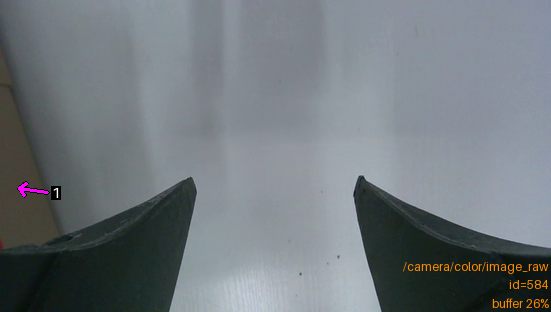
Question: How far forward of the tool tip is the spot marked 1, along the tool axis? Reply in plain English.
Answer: Looks like 1.5 cm.

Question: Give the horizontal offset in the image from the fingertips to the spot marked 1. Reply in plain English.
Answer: Probably 16.4 cm to the left.

